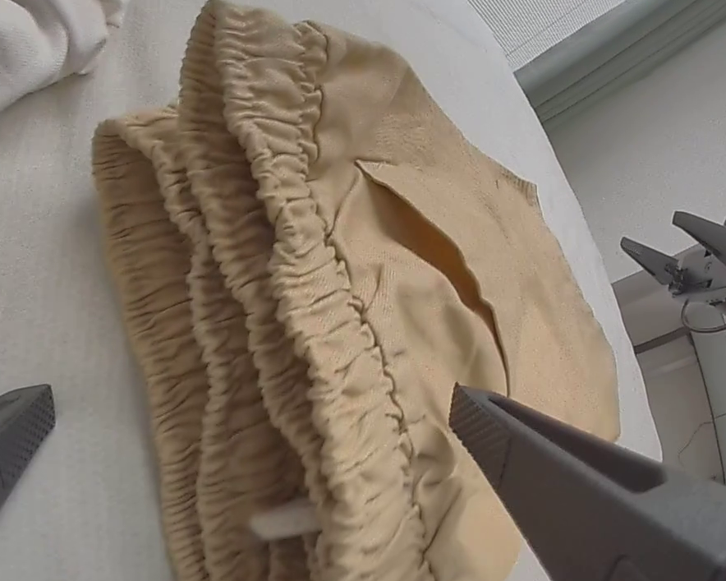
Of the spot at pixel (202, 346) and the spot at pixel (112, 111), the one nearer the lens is the spot at pixel (202, 346).
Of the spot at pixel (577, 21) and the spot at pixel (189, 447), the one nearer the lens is the spot at pixel (189, 447).
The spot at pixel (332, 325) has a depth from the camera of 8.5 centimeters.
